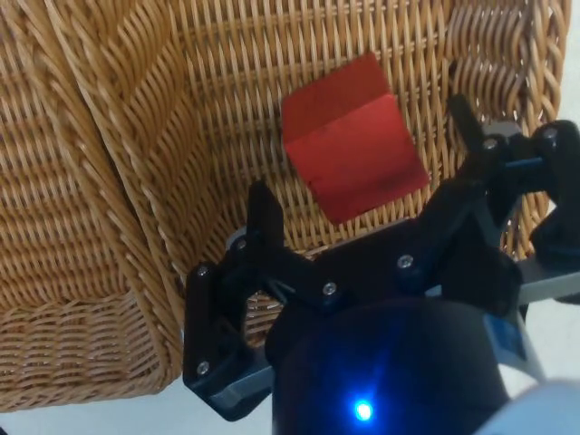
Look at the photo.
Distance, pixel (265, 83) to pixel (193, 22), in cm? Reply in plain English. The estimated distance from pixel (193, 22) to pixel (265, 83) is 4.3 cm.
From the camera, how far is pixel (160, 220), in cm? Reply in plain English. Pixel (160, 220) has a depth from the camera of 25.9 cm.
Between pixel (558, 23) and pixel (265, 83), which is nearer the lens? Reply in plain English. Of pixel (558, 23) and pixel (265, 83), the one nearer the lens is pixel (558, 23).
What depth would a depth sensor at the camera report for pixel (325, 148), in cm? Reply in plain English. The camera is separated from pixel (325, 148) by 23.9 cm.
Could you estimate how far pixel (266, 102) is from the camera, in cm? Reply in plain English. Seen from the camera, pixel (266, 102) lies at a depth of 27.9 cm.
If I drew a straight line from pixel (325, 148) to pixel (266, 102), how long would it be, in cm? Reply in plain English. A straight line from pixel (325, 148) to pixel (266, 102) would be 5.6 cm long.
In this picture, how far from the camera is pixel (169, 171), in cm? Reply in plain English. The camera's distance to pixel (169, 171) comes out to 26.2 cm.
what depth is pixel (193, 22) at
(in cm) Reply in plain English. The z-distance from the camera to pixel (193, 22) is 25.5 cm.
